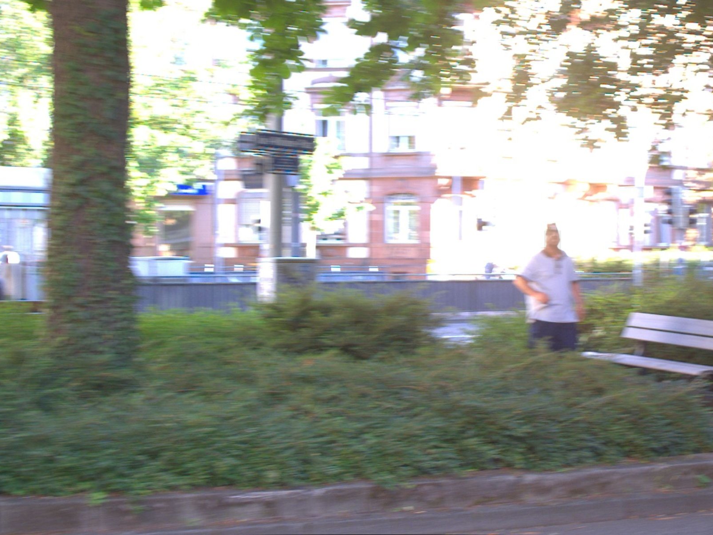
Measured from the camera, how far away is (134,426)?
29.2ft

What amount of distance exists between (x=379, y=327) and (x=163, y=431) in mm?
4793

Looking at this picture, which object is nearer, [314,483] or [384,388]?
[314,483]

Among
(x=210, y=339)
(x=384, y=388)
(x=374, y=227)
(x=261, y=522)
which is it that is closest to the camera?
(x=261, y=522)

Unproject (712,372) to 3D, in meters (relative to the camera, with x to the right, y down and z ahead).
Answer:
(2.94, 0.86, 12.60)

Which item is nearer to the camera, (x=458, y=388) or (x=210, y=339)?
(x=458, y=388)

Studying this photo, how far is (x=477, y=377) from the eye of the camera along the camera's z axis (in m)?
10.2

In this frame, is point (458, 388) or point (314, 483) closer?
point (314, 483)

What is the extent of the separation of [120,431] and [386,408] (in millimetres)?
1714

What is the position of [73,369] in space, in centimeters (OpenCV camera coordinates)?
(-193, 69, 1044)

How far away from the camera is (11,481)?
26.9 feet

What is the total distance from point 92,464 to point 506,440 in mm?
2513

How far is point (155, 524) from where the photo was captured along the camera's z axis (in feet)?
26.9

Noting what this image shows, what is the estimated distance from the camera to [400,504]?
8687mm

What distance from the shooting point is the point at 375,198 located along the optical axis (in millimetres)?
63782

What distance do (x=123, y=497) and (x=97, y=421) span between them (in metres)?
0.56

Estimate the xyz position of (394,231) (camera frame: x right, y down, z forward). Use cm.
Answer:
(158, -147, 6347)

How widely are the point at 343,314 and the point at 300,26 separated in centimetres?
276

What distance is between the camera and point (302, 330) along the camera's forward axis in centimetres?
1386

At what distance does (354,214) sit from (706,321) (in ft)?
153

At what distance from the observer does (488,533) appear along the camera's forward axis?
8614 millimetres

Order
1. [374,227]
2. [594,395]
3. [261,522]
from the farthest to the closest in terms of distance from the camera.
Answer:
[374,227]
[594,395]
[261,522]

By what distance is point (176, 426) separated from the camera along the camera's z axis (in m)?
8.80
